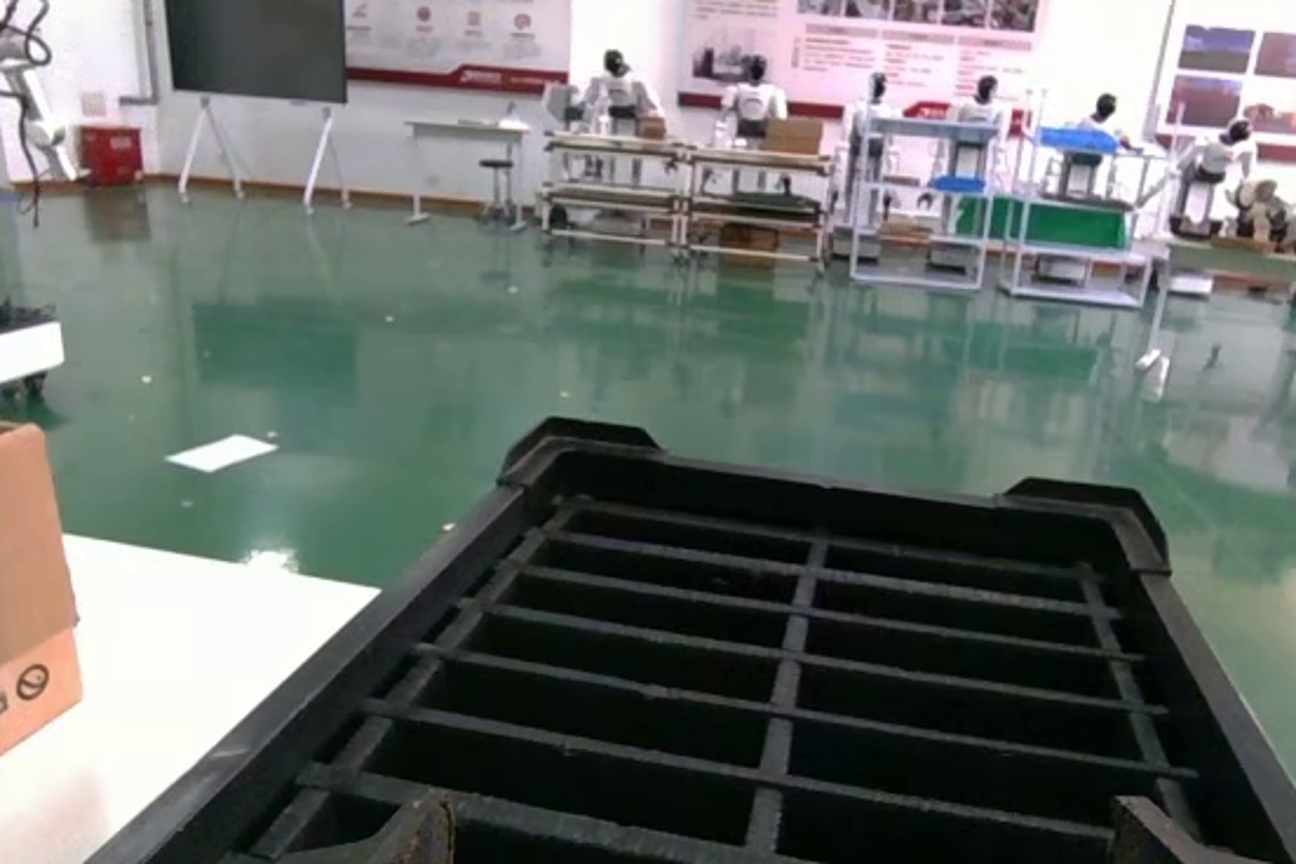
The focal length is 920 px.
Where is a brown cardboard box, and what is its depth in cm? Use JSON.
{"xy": [24, 665], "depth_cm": 47.2}
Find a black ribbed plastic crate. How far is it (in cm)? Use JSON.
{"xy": [754, 724], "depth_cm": 34.7}
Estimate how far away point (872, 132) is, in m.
5.638
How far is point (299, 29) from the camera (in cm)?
588.1
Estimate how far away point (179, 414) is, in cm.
287.5
